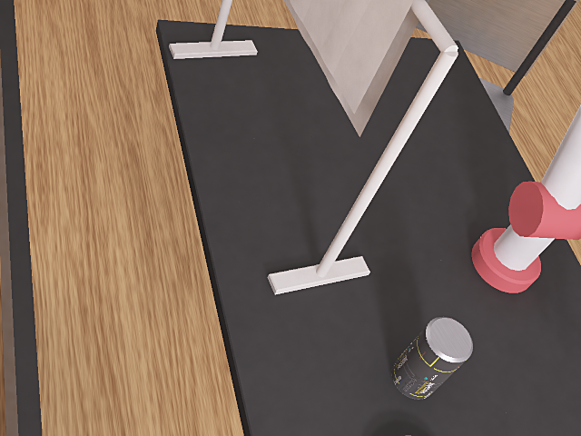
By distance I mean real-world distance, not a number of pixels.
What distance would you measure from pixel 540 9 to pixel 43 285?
1.581 m

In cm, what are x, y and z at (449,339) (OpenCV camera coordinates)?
(20.5, 15.6, 95.3)

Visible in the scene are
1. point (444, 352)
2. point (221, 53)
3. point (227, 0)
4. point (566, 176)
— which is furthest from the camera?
point (221, 53)

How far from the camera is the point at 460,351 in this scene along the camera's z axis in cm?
94.5

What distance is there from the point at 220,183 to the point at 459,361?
459 mm

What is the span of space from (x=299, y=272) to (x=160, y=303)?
3.445 feet

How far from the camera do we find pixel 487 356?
1.108 meters

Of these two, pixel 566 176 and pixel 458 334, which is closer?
pixel 458 334

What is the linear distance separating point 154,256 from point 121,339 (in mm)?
284

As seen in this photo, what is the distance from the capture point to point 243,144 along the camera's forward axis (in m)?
1.226

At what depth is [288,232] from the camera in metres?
1.141

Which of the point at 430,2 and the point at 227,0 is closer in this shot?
the point at 227,0

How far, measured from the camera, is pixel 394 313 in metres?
1.106

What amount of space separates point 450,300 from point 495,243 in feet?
0.420

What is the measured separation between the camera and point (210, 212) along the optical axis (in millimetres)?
1121

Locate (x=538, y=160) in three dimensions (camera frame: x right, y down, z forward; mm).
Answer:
(979, -227, 2926)

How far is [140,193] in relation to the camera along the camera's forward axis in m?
2.266

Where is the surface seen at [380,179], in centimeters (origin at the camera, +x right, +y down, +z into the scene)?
(11.2, -4.8, 92.1)

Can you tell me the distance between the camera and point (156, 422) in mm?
1851

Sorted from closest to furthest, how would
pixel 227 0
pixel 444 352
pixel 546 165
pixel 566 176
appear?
pixel 444 352, pixel 566 176, pixel 227 0, pixel 546 165

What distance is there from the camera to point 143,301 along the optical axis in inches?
80.54

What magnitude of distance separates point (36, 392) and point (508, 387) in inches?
27.11

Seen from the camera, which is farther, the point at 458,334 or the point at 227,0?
the point at 227,0
